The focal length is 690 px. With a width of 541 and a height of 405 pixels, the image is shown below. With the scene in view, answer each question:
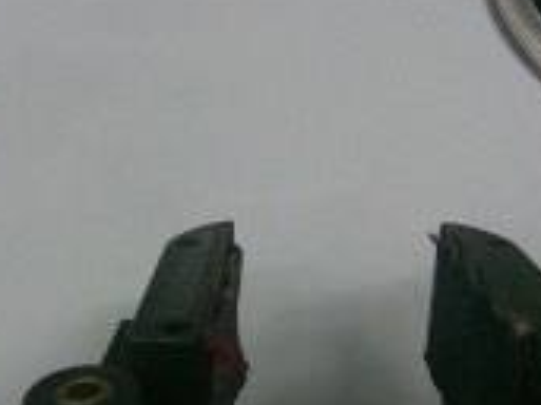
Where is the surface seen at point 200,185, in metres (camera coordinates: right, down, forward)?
(-0.015, -0.004, 0.151)

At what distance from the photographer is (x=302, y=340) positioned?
125mm

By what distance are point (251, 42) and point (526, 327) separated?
128mm

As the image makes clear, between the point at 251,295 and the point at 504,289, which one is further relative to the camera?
the point at 251,295

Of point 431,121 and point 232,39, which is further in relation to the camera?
point 232,39

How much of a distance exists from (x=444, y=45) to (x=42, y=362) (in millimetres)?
122

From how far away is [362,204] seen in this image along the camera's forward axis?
5.72 inches

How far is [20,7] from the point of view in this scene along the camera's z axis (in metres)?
0.196

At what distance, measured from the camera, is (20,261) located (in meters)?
0.140

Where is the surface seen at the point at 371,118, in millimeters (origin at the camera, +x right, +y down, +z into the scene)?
(23, -19, 161)

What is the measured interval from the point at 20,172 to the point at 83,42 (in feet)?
0.151

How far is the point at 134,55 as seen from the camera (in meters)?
0.180

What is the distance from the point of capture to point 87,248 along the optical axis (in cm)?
14.1

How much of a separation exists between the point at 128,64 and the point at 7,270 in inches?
2.55

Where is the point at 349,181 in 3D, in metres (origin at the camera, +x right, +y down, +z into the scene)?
(0.017, -0.004, 0.149)

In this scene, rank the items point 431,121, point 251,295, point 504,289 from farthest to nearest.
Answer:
point 431,121 > point 251,295 > point 504,289

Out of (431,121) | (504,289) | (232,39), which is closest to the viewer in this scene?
(504,289)

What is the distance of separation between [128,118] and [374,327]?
0.258ft

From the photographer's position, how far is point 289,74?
17.3 centimetres

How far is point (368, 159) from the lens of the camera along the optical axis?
0.153 metres

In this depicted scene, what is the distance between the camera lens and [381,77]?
0.170 meters

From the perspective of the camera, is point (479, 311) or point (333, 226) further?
point (333, 226)
